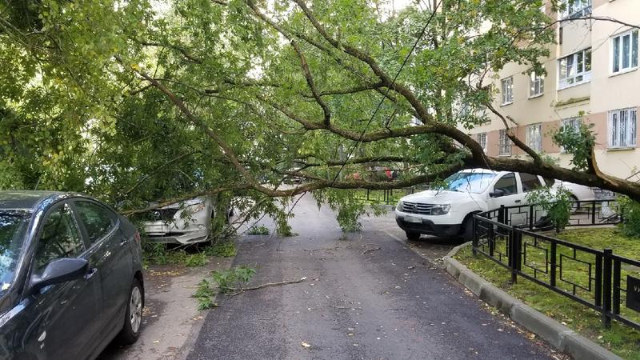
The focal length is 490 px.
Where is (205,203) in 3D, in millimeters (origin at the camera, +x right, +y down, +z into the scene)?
(-2229, 458, 9555)

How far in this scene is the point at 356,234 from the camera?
12555 mm

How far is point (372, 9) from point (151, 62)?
393cm

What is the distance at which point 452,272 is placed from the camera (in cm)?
804

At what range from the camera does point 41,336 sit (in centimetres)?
292

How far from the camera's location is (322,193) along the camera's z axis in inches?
427

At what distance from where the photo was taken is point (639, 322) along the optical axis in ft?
17.0

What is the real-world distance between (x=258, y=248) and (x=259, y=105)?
3.64 meters

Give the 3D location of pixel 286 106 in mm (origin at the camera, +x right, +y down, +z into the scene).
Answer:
(-544, -1171, 7875)

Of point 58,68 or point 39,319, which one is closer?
point 39,319

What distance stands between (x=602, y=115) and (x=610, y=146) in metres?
1.24

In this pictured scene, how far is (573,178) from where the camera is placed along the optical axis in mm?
8031

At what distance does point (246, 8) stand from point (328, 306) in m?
4.11

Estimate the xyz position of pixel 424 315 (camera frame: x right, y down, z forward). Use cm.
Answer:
(124, 162, 586)

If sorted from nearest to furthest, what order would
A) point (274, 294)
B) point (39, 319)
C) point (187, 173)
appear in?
point (39, 319) → point (274, 294) → point (187, 173)

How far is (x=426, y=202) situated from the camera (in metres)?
10.7

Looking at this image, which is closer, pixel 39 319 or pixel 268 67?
pixel 39 319

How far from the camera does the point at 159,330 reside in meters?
5.32

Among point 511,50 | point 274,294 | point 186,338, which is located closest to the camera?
point 186,338

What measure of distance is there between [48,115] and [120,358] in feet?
14.8

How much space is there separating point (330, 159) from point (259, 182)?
191cm

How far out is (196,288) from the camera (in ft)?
23.6

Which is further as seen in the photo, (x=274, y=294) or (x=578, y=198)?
(x=578, y=198)
